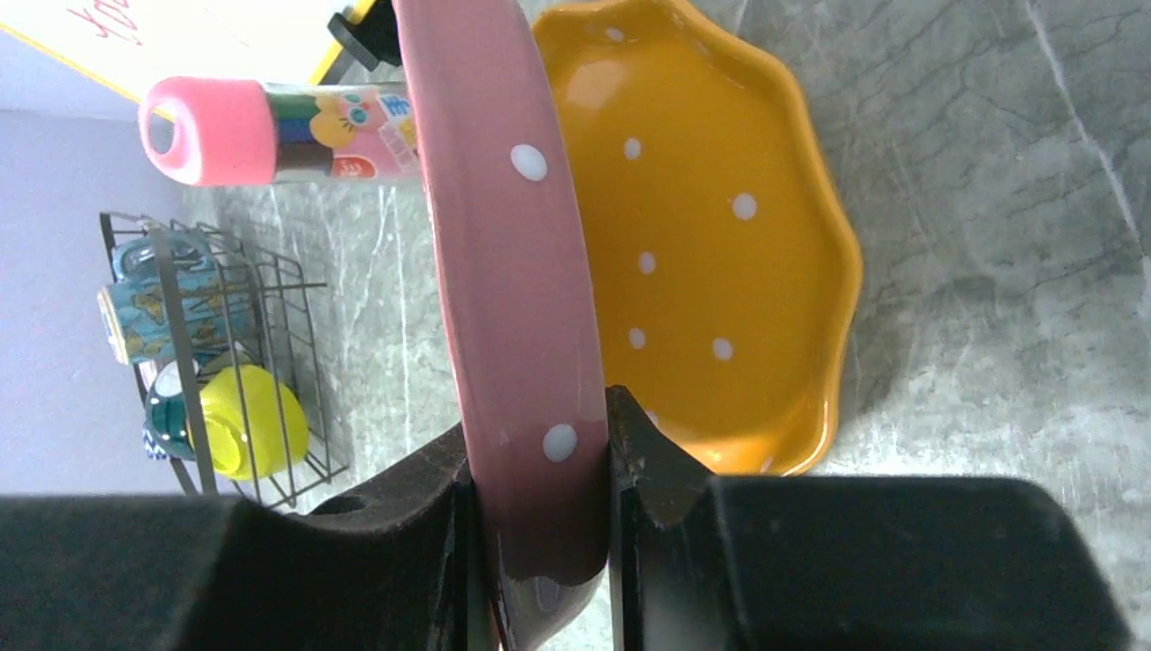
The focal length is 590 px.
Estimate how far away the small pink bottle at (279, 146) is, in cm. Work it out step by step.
Real size ≈ 3.9 cm
Endpoints: (279, 86), (279, 181)
Size in the image = 181 - 86 = 95 px
Distance = focal length · real size / size in the image = 590 · 3.9 / 95 = 24.2 cm
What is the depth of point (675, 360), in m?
0.213
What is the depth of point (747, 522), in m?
0.033
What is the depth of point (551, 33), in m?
0.206
